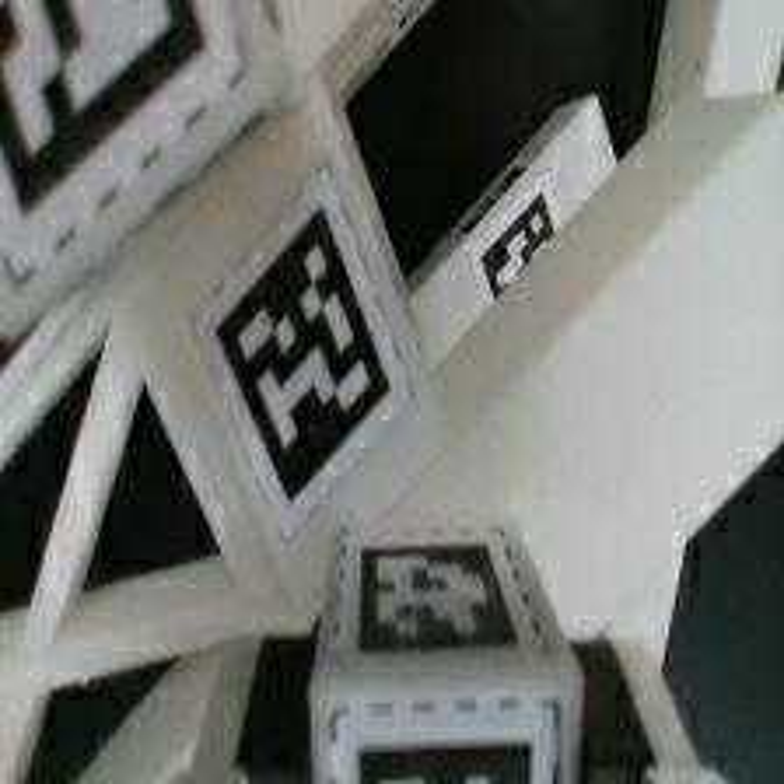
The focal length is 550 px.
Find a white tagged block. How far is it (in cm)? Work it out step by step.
Position in the image: (299, 337)
Edges: (220, 387), (383, 322)
Span in pixels = √((383 - 220)² + (387 - 322)²) = 175 px
True span ≈ 2.8 cm
Depth = focal length × true span / span in pixels = 550 × 2.8 / 175 = 8.8 cm
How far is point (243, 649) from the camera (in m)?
0.075
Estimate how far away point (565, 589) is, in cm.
9.9
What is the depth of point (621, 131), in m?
0.192
